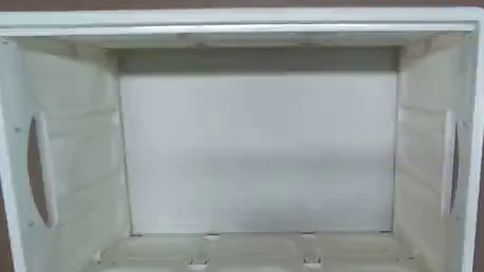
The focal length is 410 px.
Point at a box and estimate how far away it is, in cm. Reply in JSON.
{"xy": [259, 163], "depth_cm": 54.3}
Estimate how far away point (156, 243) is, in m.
0.531
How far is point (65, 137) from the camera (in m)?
0.420
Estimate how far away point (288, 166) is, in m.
0.544
